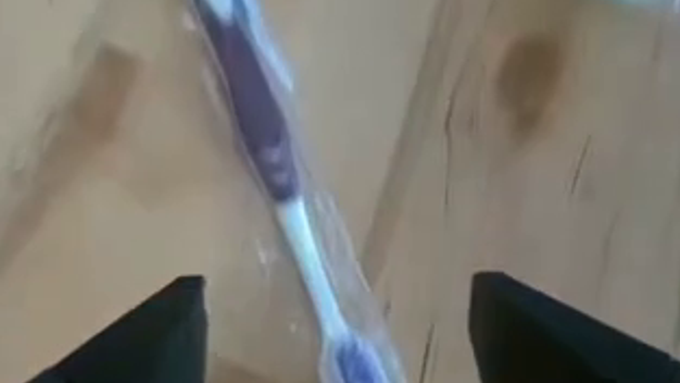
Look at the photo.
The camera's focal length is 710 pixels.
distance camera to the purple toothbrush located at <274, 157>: 174 mm.
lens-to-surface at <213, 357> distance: 159 mm.
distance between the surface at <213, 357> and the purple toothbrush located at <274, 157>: 50 mm.
